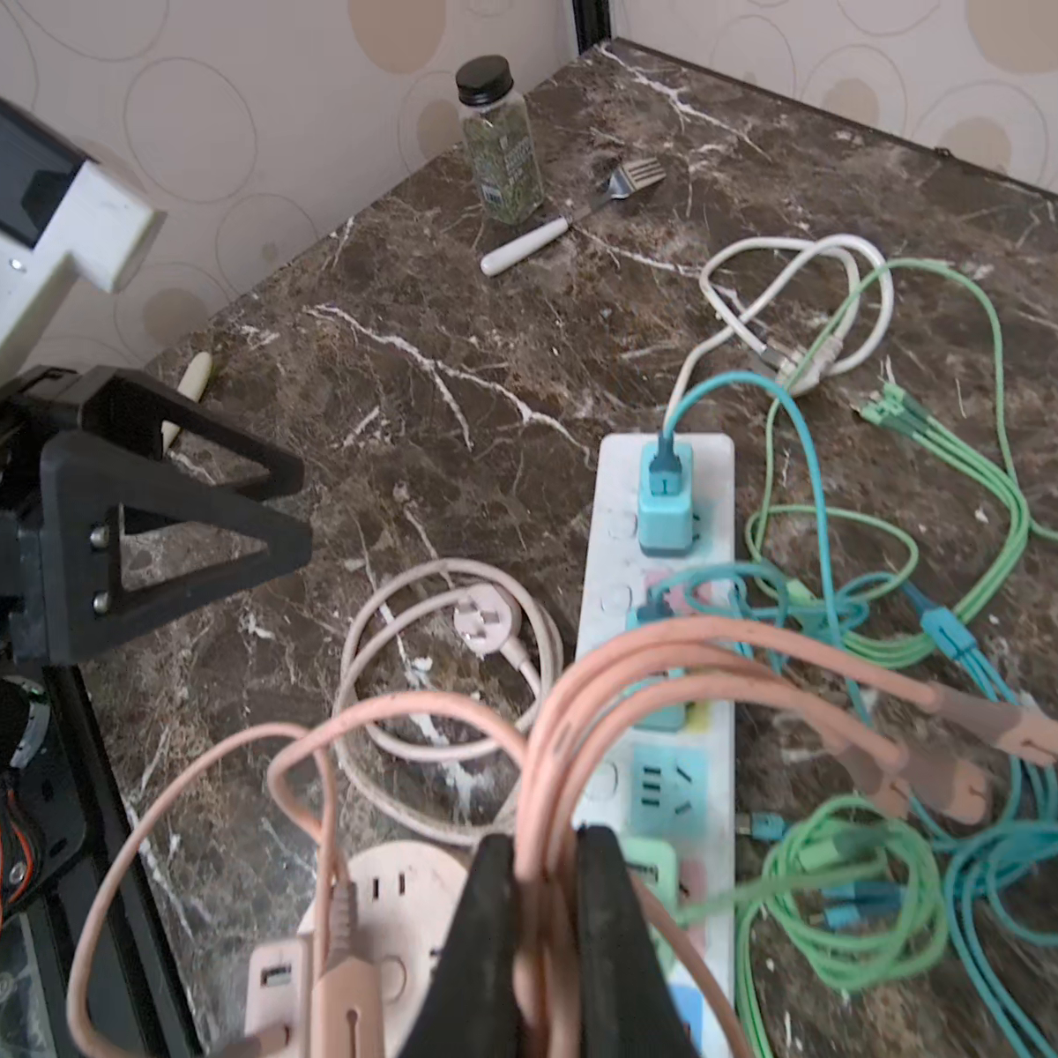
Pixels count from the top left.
The physical width of the spice jar comes out to 0.053 m.
